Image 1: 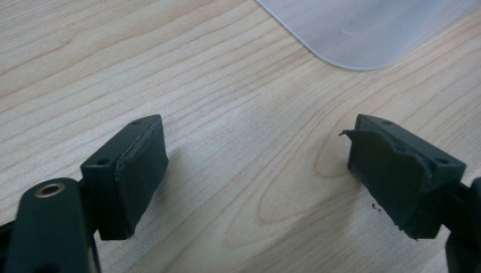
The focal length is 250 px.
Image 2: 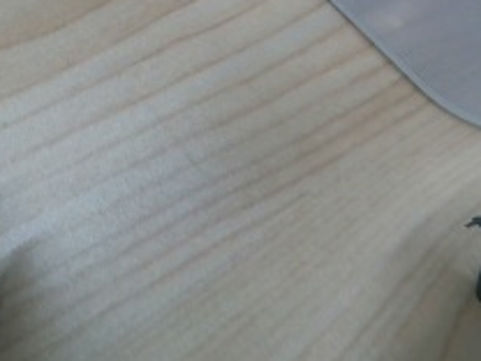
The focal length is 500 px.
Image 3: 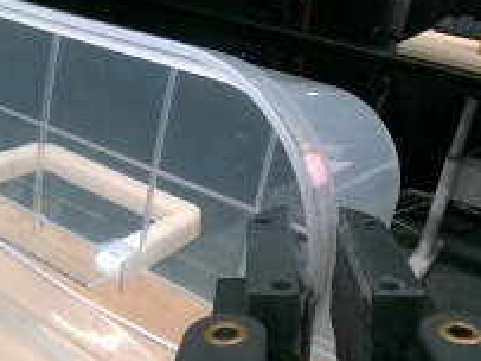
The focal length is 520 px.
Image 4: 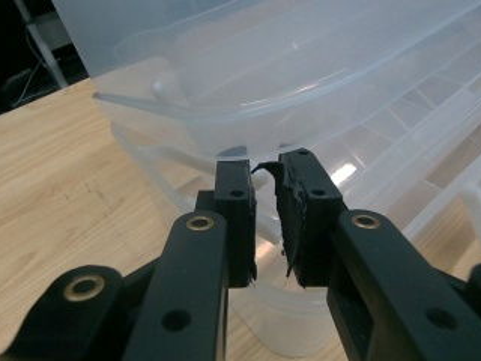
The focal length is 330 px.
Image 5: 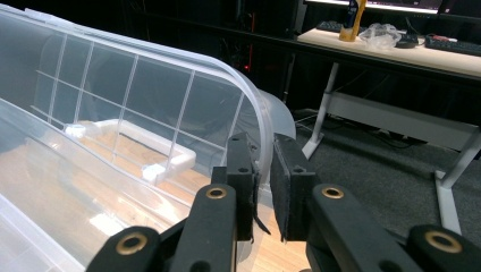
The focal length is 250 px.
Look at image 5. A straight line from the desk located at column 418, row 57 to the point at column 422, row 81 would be 16.1 centimetres long.
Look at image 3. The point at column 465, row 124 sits 141.5 centimetres from the camera.
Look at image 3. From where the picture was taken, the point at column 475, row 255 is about 172.0 centimetres away.
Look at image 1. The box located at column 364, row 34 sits 13.5 centimetres from the camera.
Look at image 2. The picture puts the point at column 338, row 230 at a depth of 10.3 centimetres.
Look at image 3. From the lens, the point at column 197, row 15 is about 123.4 centimetres away.
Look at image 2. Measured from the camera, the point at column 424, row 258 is 10.3 centimetres away.
